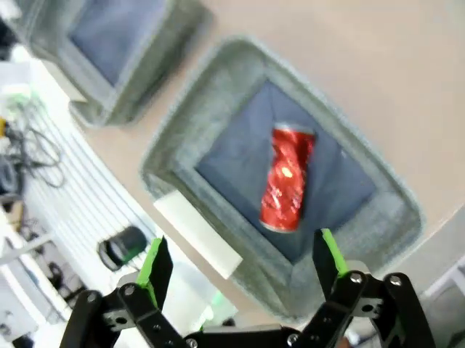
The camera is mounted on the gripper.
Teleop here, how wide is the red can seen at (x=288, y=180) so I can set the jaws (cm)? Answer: about 4.7cm
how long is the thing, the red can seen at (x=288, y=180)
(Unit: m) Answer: about 0.127m
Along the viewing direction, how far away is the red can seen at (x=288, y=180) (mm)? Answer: about 312mm
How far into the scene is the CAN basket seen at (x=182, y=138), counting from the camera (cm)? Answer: about 35.3cm
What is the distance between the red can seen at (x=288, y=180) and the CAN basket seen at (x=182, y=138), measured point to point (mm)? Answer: about 152mm
